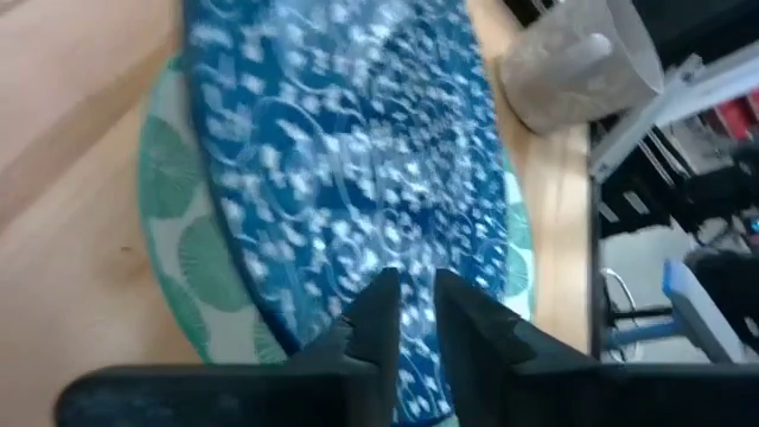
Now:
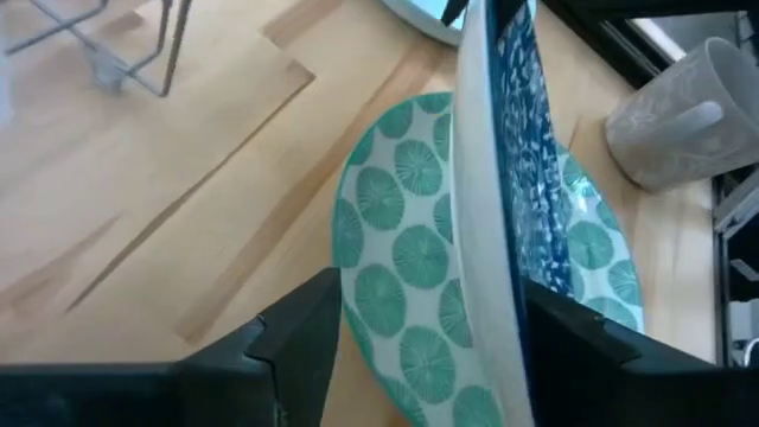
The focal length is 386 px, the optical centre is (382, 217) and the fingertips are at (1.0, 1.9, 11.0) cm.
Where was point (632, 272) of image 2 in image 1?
[524, 214]
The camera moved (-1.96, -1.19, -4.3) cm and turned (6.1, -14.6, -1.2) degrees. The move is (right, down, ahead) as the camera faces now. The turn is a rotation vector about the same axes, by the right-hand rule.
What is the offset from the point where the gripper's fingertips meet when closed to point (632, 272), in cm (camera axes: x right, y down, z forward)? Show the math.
Match in image 1: (524, 214)
Lens distortion: small, but the shift is too small to rely on once the turn is undone
Depth ≈ 25.4 cm
Right of the camera ≈ 16.7 cm
Down from the camera ≈ 3.7 cm
Offset = (right, down, depth) − fingertips = (16.7, 3.7, 25.4) − (1.0, 1.9, 11.0) = (15.7, 1.8, 14.4) cm
Would the fingertips close on that exact spot? no
